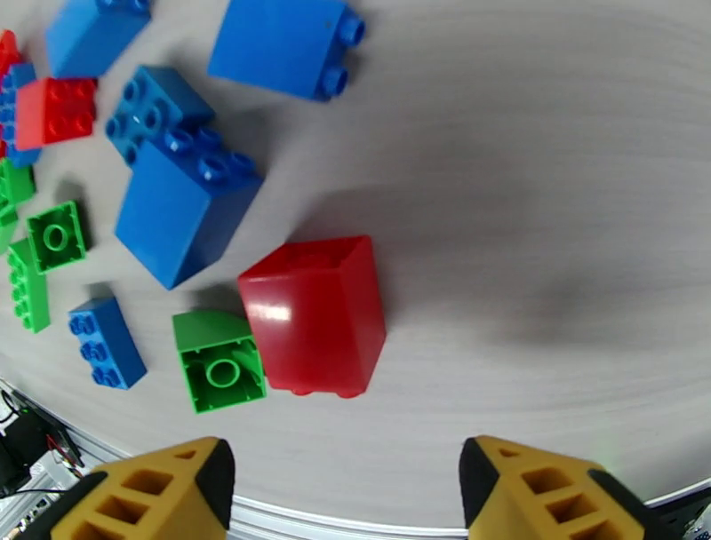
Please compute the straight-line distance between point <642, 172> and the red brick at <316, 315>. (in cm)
Approximately 10.9 cm
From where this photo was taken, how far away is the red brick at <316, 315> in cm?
Approximately 9.7 cm
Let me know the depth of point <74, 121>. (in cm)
Approximately 11.9 cm
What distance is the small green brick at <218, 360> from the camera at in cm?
Approximately 12.8 cm
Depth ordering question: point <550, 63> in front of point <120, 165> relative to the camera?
Yes
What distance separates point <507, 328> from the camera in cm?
Approximately 11.7 cm
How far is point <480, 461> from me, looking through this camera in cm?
Approximately 7.7 cm
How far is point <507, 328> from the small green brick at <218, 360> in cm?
Approximately 10.2 cm
